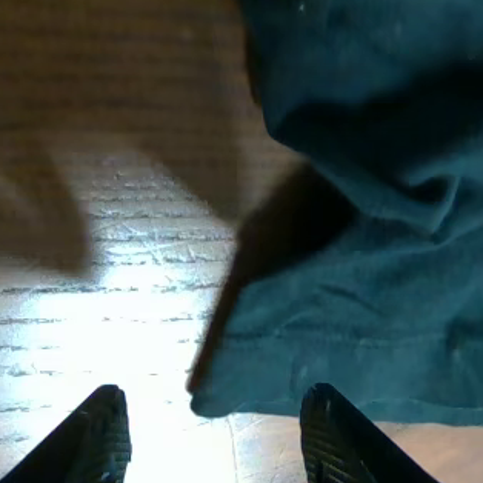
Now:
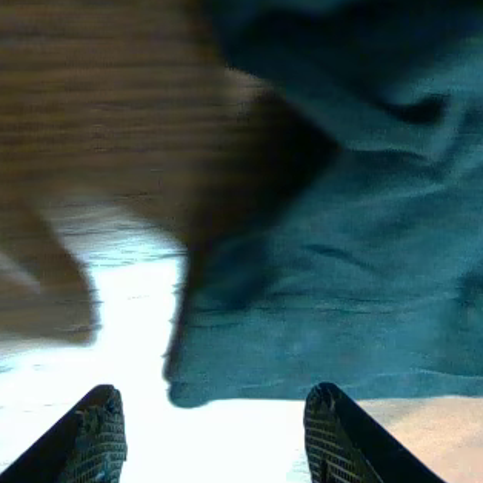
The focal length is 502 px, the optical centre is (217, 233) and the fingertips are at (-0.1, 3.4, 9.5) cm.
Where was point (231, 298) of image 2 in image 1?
[256, 326]
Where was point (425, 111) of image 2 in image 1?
[429, 192]
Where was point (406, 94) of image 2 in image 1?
[414, 177]
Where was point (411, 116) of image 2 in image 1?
[417, 195]
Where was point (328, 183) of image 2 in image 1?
[348, 239]
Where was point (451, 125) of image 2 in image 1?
[449, 201]
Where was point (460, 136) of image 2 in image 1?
[455, 208]
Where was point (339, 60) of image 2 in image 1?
[368, 145]
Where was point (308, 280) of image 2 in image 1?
[321, 315]
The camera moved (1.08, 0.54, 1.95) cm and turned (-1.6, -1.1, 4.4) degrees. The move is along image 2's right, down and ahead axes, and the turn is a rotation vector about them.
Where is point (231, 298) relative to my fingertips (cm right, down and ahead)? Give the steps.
In image 1: (256, 326)
Lens distortion: small
Without the rotation = (256, 326) rotated by (1.6, 1.1, -4.4) degrees = (272, 308)
Shift in x = 272 - 231 = 41 px
Pixels from centre = 272 - 217 = 55 px
Depth = (focal length * move right - pixels from centre * move ahead) / shift = (502 * 1.08 - 55 * 1.95) / 41 = (542.16 - 107.25) / 41 = 434.91 / 41 = 10.6 cm
Right of the camera = (x - centre x) * depth / focal length = (231 - 217) * 10.6 / 502 = 0.3 cm
Down from the camera = (y - centre y) * depth / focal length = (298 - 233) * 10.6 / 502 = 1.4 cm
Offset = (right, down, depth) - fingertips = (0.3, 1.4, 10.6) - (-0.1, 3.4, 9.5) = (0.4, -2.0, 1.1) cm
Would closing now pinch that exact spot? no
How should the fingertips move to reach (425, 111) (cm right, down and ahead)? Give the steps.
In image 1: (429, 192)
Lens distortion: small
Without the rotation = (429, 192) rotated by (1.6, 1.1, -4.4) degrees = (437, 161)
Shift in y = 161 - 111 = 50 px
Pixels from centre = 161 - 233 = -72 px
Depth = (focal length * move down - pixels from centre * move ahead) / shift = (502 * 0.54 - (-72) * 1.95) / 50 = (271.08 - (-140.4)) / 50 = 411.48 / 50 = 8.2 cm
Right of the camera = (x - centre x) * depth / focal length = (425 - 217) * 8.2 / 502 = 3.4 cm
Down from the camera = (y - centre y) * depth / focal length = (111 - 233) * 8.2 / 502 = -2.0 cm
Offset = (right, down, depth) - fingertips = (3.4, -2.0, 8.2) - (-0.1, 3.4, 9.5) = (3.5, -5.4, -1.3) cm
Would closing now pinch that exact spot? no
